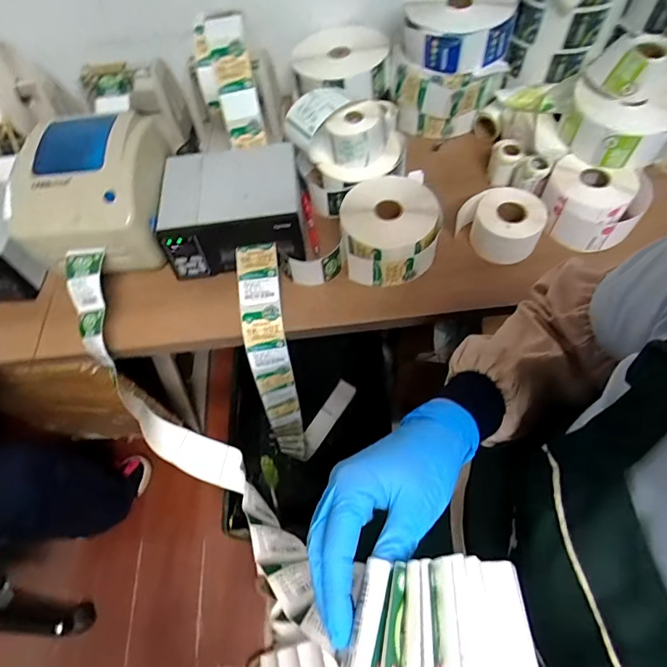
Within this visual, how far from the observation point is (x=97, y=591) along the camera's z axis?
127.7 cm

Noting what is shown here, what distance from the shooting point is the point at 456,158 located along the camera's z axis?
32.14 inches

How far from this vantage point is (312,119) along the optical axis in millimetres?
683

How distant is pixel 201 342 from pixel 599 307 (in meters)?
0.55

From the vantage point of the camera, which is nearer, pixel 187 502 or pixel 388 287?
pixel 388 287

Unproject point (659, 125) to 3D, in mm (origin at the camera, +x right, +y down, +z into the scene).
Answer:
(458, -292, 607)

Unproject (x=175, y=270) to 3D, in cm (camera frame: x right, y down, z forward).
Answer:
(-26.5, -10.6, 72.3)

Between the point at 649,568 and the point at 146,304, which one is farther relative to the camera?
the point at 146,304

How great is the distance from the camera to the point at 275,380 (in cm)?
75.4

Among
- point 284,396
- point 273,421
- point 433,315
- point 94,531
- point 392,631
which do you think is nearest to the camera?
point 392,631

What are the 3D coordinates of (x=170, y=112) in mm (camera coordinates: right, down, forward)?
(-316, -426, 834)

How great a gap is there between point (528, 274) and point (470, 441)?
44.8 centimetres

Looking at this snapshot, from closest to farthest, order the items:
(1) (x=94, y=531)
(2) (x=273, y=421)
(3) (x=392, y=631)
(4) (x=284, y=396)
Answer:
1. (3) (x=392, y=631)
2. (4) (x=284, y=396)
3. (2) (x=273, y=421)
4. (1) (x=94, y=531)

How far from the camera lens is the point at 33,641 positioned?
121.8 centimetres

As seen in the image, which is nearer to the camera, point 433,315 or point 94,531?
point 433,315

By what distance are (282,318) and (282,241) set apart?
0.412ft

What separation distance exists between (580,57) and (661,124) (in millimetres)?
188

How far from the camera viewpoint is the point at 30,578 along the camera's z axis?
47.04 inches

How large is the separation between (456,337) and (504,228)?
661 mm

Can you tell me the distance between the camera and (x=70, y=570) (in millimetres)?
1245

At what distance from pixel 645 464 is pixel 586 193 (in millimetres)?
538

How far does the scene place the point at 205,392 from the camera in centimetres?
150.4

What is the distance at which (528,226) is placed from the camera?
639 mm
